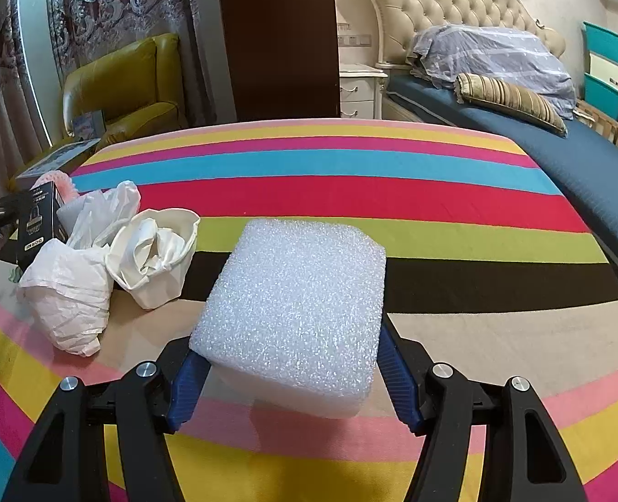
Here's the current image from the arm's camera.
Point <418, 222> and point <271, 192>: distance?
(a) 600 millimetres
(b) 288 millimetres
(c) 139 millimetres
(c)
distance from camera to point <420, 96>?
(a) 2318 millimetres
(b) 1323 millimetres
(b)
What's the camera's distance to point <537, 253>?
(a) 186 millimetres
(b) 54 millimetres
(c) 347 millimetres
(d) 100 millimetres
(a)
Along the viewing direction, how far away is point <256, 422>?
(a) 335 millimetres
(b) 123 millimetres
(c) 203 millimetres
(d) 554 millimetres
(b)
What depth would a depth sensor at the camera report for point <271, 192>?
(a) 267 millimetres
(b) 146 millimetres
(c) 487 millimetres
(a)
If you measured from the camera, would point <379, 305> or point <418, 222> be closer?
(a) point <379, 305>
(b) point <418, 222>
(a)
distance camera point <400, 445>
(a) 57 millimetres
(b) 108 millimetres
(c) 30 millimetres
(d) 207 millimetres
(b)
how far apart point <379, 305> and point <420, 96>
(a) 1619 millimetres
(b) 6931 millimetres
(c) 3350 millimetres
(a)
